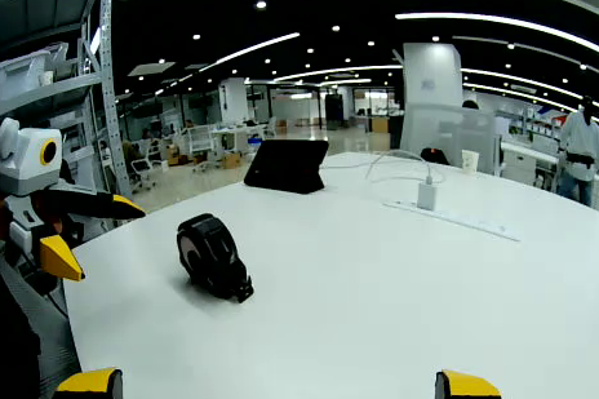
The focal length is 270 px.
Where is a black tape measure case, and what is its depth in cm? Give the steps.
Position in the image: (208, 256)
Edges: (192, 218), (227, 297)
Apparent size = √((227 − 192)² + (297 − 218)²) = 86 px
Actual size ≈ 9.7 cm
Distance from the camera = focal length × actual size / apparent size = 270 × 9.7 / 86 = 30.5 cm
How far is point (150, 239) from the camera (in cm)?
47.0
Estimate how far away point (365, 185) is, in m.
0.664
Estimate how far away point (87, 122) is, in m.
1.153
